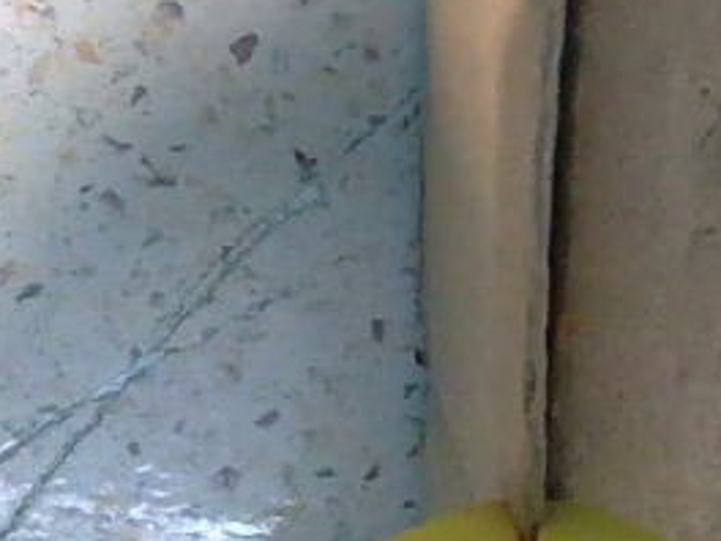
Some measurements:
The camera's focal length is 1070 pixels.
distance camera pixel x=375, y=86
[a] 12.5cm [b] 55.8cm [c] 26.4cm [d] 118.1cm
Answer: a
Tell me if pixel x=648, y=364 is nearer to the camera than 6.5cm.
[a] Yes [b] No
Answer: b
For this image, is the camera closer to pixel x=110, y=509 or not, when compared with pixel x=569, y=512?
[a] No [b] Yes
Answer: a
